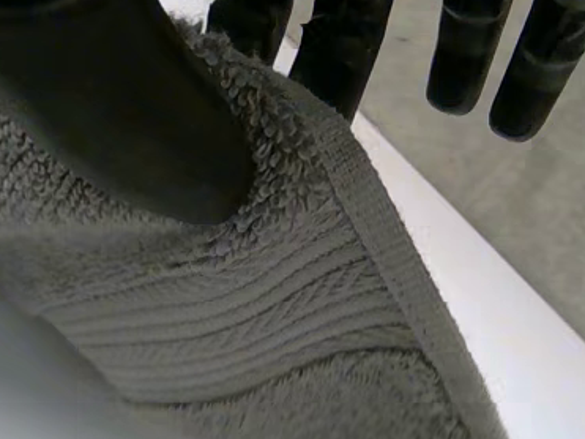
Which has the larger distance to the camera, the spot at [544, 300] or the spot at [410, 101]? Format: JSON -> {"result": "spot at [410, 101]"}
What is the depth value of the spot at [475, 206]? Report lengths in centimetres. Format: JSON -> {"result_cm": 73}
Using depth, how far is the spot at [527, 435] from the spot at [476, 198]? Report lengths in centimetres. Format: JSON -> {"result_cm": 32}
Give me the direct distance from the spot at [410, 101] to the spot at [484, 217]. Report lengths in centimetres. Format: JSON -> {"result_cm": 17}
The spot at [527, 435] is how far from the camera? Report lengths in centimetres. Format: JSON -> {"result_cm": 48}
Can you tell if the spot at [357, 22] is more than 7 cm away from the camera? Format: JSON -> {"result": true}
What's the distance between the spot at [475, 206] and the spot at [357, 22]? Report lengths in centimetres. Format: JSON -> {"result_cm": 60}
